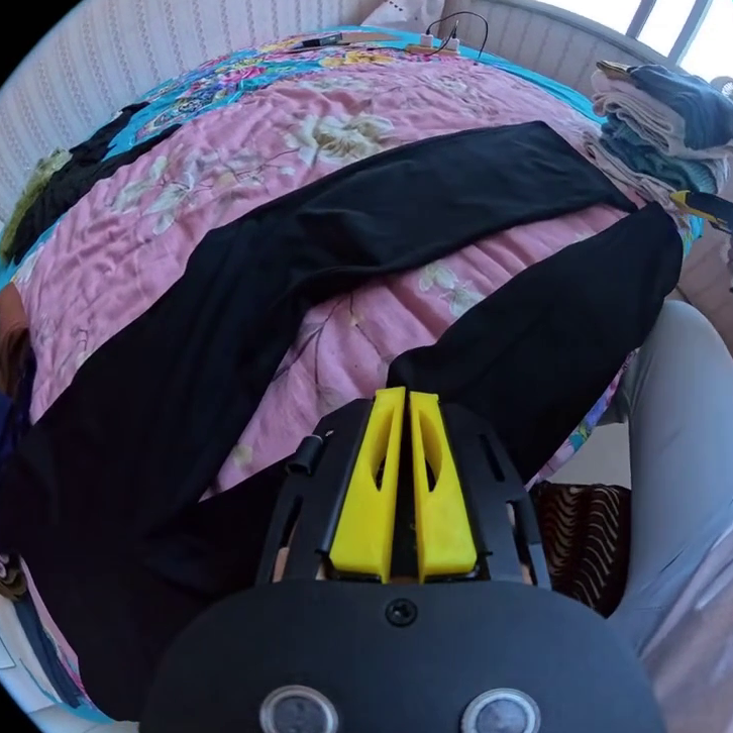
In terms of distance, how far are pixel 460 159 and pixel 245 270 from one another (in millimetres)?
323

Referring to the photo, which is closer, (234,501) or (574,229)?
(234,501)

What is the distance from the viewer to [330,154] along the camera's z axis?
0.364 meters

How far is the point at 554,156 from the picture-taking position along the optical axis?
13.82 inches

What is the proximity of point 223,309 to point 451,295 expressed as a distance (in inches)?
8.20

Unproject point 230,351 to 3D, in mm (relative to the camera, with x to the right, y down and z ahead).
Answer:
(-114, -13, 229)

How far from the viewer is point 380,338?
0.806 ft

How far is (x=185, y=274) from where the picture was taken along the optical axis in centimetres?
25.0

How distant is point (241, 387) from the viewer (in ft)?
0.728

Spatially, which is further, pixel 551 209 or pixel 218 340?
pixel 551 209

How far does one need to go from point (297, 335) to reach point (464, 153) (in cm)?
35.5

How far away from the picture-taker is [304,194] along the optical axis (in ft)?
0.994

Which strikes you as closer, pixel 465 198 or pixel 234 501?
pixel 234 501

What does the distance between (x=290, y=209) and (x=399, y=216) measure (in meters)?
0.119

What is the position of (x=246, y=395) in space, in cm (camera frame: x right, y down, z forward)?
(-9.7, 2.2, 22.1)

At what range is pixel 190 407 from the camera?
21.1cm

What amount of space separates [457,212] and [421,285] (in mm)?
115

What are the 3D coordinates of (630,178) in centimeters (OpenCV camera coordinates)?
(51.0, -40.9, 34.0)

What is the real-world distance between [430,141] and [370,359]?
1.162 ft

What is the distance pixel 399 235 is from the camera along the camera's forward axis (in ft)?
0.906

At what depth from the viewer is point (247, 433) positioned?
21.9 cm
